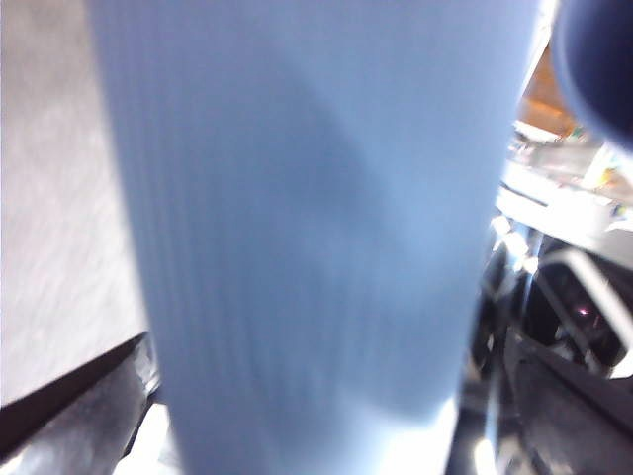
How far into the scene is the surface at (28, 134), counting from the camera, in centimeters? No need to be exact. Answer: 18
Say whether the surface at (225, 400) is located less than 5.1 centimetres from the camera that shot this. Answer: No
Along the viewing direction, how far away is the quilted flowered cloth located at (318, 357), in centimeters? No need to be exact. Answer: No quilted flowered cloth visible
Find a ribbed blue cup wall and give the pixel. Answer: (307, 218)
